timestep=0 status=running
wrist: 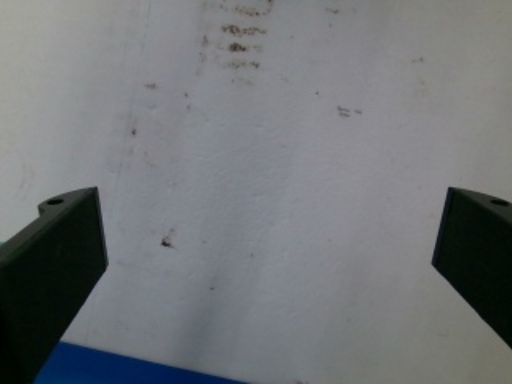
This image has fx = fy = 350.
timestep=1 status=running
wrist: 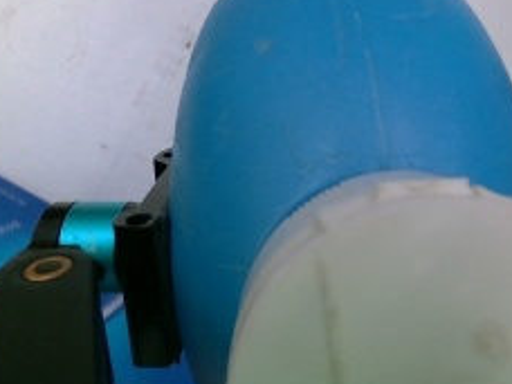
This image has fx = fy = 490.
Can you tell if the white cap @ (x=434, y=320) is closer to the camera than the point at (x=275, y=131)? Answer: yes
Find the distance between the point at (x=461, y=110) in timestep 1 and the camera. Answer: approximately 8.4 cm
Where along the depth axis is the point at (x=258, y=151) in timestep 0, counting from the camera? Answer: approximately 22.9 cm
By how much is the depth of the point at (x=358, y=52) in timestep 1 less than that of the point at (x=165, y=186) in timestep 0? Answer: 14.0 cm
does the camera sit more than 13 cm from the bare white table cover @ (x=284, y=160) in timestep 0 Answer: yes
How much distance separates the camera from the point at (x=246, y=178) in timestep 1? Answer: approximately 8.5 cm
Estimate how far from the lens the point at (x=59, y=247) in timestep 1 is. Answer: approximately 9.2 cm
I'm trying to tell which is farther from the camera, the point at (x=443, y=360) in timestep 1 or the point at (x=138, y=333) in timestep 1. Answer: the point at (x=138, y=333) in timestep 1
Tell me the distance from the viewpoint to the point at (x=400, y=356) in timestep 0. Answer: approximately 24.1 cm
